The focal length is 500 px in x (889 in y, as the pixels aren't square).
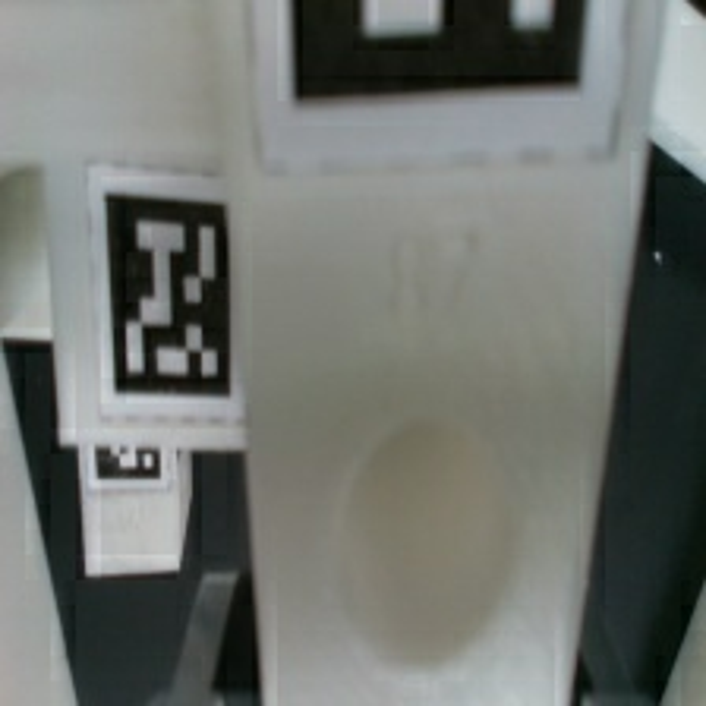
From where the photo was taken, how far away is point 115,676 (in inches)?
8.48

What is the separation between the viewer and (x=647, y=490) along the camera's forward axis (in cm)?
22.5

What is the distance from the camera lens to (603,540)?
227mm

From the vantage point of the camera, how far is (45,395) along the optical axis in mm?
190

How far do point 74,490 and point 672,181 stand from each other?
248 mm

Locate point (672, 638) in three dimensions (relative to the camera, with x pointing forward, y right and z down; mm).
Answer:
(240, 152, 79)

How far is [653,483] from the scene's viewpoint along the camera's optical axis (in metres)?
0.225

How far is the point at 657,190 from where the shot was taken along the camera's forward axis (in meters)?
0.199

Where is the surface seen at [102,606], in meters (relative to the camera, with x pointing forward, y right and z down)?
(0.209, -0.107, 0.061)

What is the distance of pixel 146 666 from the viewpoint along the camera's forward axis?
0.216 metres

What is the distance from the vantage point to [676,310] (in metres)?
0.211

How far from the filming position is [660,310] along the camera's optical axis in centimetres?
20.9

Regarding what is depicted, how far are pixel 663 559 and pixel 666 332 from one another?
0.064 m

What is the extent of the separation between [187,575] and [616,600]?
19.4 cm

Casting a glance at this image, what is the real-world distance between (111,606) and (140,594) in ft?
0.040

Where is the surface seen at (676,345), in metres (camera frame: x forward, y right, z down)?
(0.214, 0.136, -0.001)

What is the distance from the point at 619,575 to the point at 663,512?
0.025m
